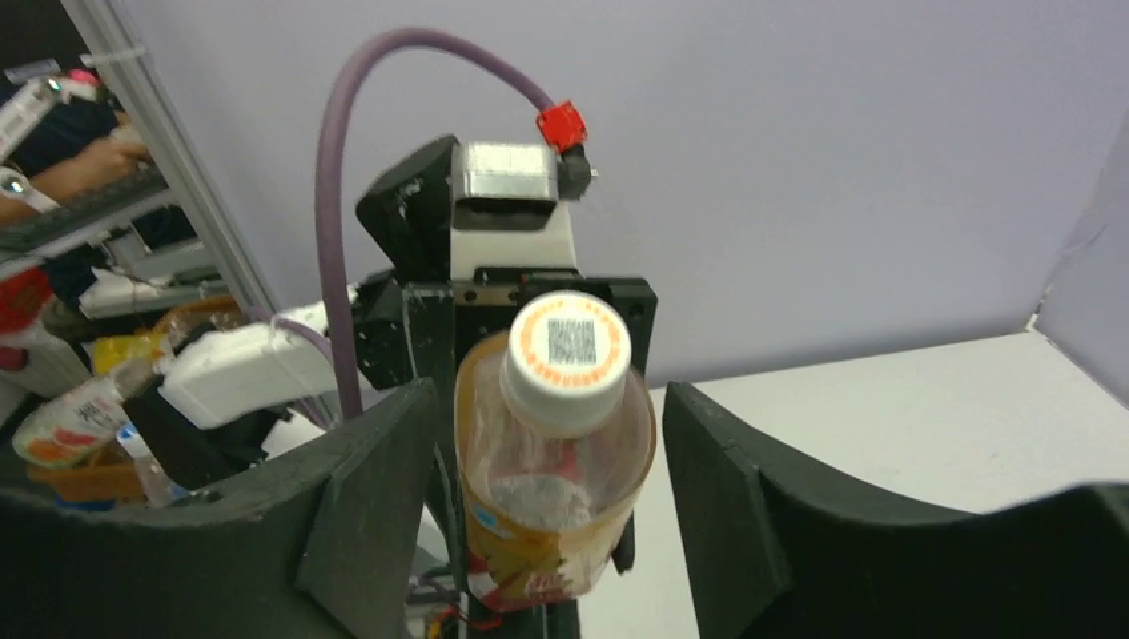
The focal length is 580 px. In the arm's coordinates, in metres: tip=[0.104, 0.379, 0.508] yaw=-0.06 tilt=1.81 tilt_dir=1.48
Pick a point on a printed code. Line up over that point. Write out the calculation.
Printed code: pixel (570, 332)
Where the gripper would land: (548, 389)
Offset right in the picture ≈ 0.008 m
Offset up in the picture ≈ -0.003 m
Picture right, in the arm's axes = (cos(yaw), sin(yaw)) = (cos(-0.06), sin(-0.06)) = (0.998, -0.060)
Picture up, in the arm's axes = (-sin(yaw), cos(yaw)) = (0.060, 0.998)
Move = offset right × picture right + offset up × picture up = 0.008 × (0.998, -0.060) + (-0.003) × (0.060, 0.998) = (0.008, -0.003) m
Goal = tip + move = (0.104, 0.379) + (0.008, -0.003) = (0.112, 0.376) m
Distance to move = √(0.008² + (-0.003)²) = 0.009 m
Already lined up (within 0.02 m)? 0.009 < 0.02, so yes
